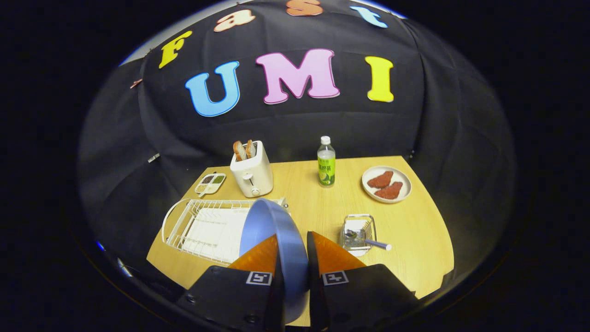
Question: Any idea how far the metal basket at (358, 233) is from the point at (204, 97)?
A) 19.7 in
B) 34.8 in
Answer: B)

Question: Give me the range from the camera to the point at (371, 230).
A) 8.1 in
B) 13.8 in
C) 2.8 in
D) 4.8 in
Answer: B)

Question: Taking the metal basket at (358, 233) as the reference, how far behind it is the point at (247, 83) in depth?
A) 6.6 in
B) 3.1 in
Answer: A)

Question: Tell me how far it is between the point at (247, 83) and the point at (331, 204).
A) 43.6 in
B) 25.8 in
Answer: B)

